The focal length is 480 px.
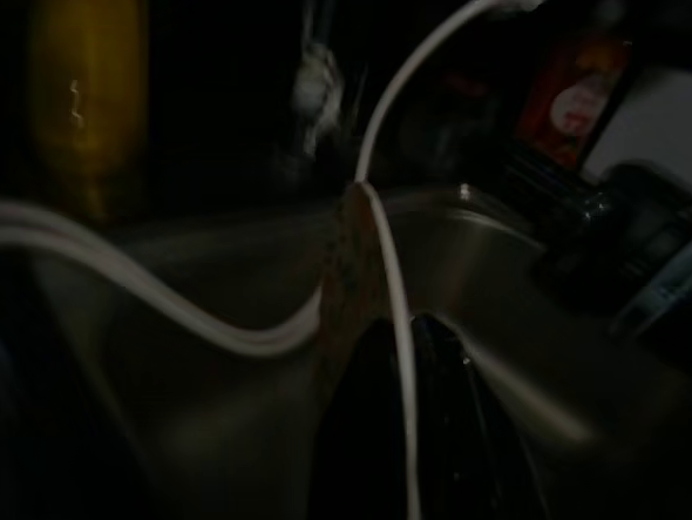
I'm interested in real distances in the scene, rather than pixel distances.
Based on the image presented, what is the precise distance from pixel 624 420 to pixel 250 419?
15.62 inches

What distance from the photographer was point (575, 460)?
1.685 ft

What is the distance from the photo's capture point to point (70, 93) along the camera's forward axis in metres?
0.31

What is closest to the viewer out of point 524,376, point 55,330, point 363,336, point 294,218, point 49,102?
point 363,336

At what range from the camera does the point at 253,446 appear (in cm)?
42.0

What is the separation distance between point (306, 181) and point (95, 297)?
0.728ft

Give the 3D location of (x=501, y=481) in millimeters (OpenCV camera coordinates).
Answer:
(21, 30, 63)

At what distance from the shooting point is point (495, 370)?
23.34 inches

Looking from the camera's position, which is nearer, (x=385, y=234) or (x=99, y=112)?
(x=385, y=234)

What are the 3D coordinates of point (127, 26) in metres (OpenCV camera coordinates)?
(-0.138, -0.148, 0.305)

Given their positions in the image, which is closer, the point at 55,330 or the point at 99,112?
the point at 55,330

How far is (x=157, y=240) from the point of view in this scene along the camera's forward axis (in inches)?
13.40

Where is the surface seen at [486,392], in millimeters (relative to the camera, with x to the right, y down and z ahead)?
(23, 22, 77)

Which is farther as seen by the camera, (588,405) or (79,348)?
(588,405)

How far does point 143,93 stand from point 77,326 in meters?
0.17

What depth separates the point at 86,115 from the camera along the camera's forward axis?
316mm

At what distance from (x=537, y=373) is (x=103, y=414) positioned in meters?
0.50

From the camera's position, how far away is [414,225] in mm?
538

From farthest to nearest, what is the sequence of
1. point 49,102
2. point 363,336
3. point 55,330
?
1. point 49,102
2. point 55,330
3. point 363,336

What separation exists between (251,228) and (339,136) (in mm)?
121

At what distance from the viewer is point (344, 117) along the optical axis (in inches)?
16.89

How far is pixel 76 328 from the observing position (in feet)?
0.87

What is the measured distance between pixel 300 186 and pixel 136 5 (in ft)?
0.63
